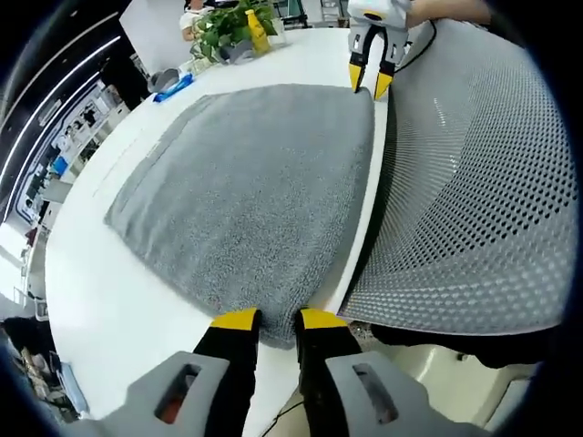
1. Where along the depth axis is the spot at (279, 374), counting from the camera? No need to be exact.
Roughly 10 cm.
2. Estimate the camera's range to the grey towel at (247, 201). No need to be exact.
It's about 17 cm away.
3. How far away does the spot at (138, 280) sit from the point where this was shot? No need to be exact.
About 16 cm from the camera.
